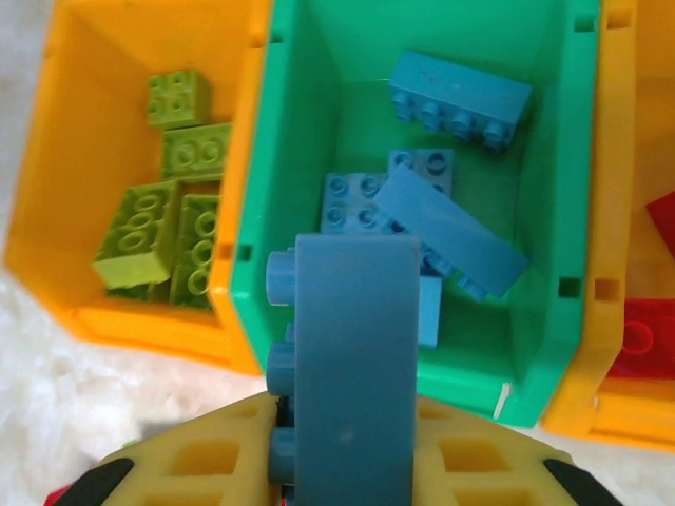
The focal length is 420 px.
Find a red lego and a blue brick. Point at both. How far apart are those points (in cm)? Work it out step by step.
Red lego: at (648, 352), depth ≈ 16.6 cm
Blue brick: at (462, 100), depth ≈ 19.0 cm
Difference across the image ≈ 13.0 cm
Depth difference = 19.0 − 16.6 = 2.4 cm
Distance = √(difference across the image² + depth difference²) = √(13.0² + 2.4²) = 13.2 cm
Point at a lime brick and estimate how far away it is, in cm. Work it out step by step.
Position in the image: (137, 253)
Edge pixels: (108, 231), (175, 238)
Apparent span = √((175 − 108)² + (238 − 231)²) = 67 px
True span ≈ 3.5 cm
Distance = focal length × true span ÷ apparent span = 420 × 3.5 ÷ 67 = 21.9 cm
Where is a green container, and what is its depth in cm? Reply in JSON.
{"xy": [498, 364], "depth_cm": 17.1}
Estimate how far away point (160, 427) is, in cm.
24.8
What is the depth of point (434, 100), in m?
0.195
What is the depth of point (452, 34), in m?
0.185
